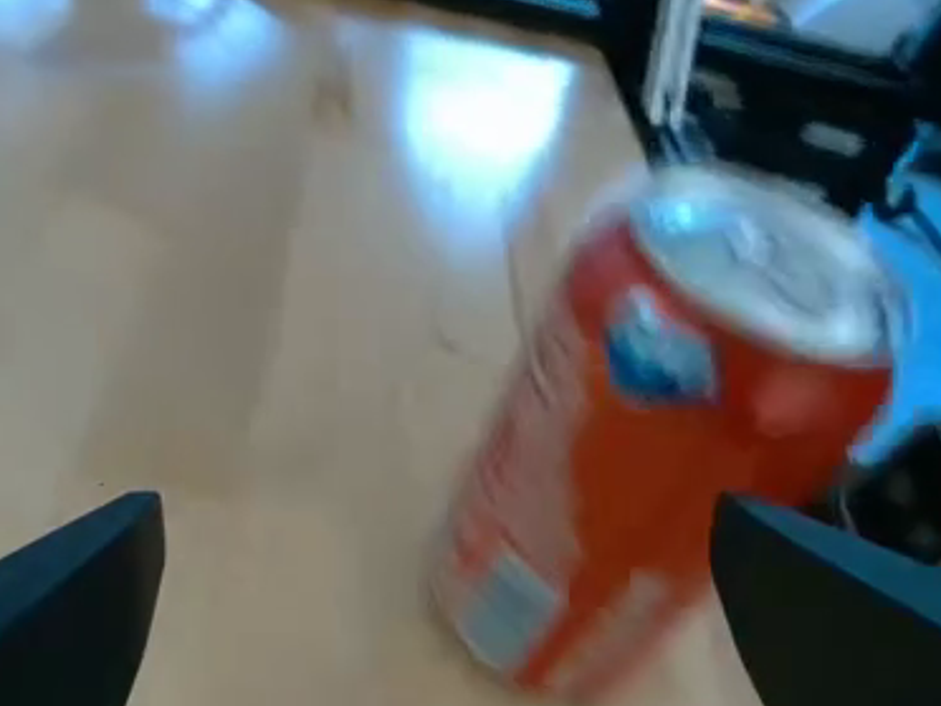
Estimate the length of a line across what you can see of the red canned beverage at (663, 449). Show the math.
True size ≈ 12.6 cm
Edges: (537, 689), (799, 195)
Size in pixels = sqrt((799 - 537)^2 + (689 - 195)^2) = 559 px
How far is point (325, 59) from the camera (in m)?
0.456
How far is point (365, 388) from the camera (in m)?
0.279
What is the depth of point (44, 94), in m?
0.367
